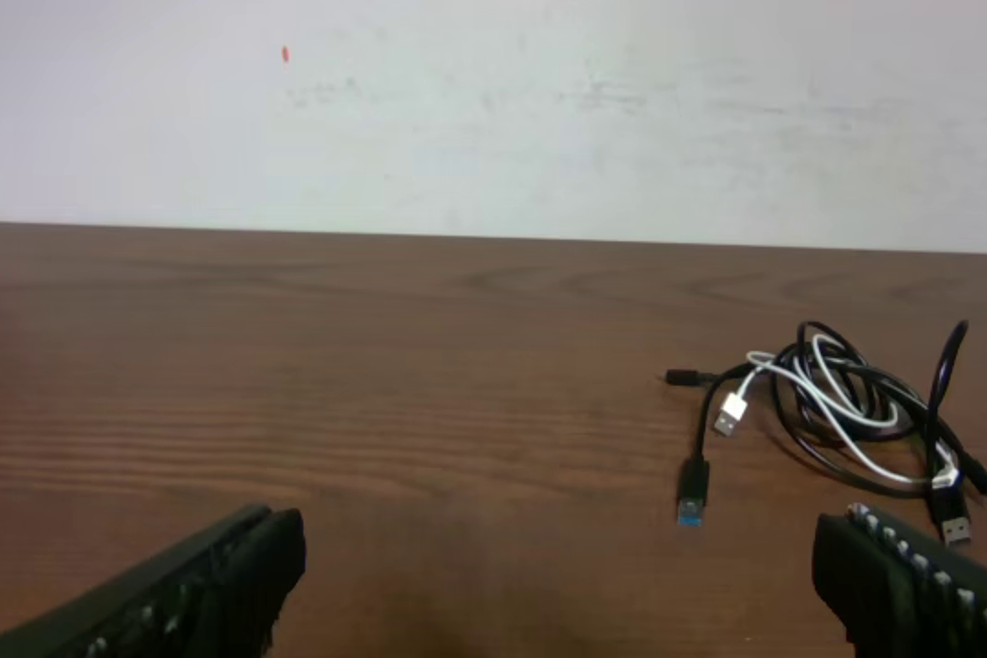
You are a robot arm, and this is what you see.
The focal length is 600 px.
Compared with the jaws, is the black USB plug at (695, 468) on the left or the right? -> Right
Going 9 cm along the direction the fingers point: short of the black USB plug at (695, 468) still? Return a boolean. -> True
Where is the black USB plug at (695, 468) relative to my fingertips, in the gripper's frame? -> Right 7.5 cm, then down 14.8 cm, then forward 19.8 cm
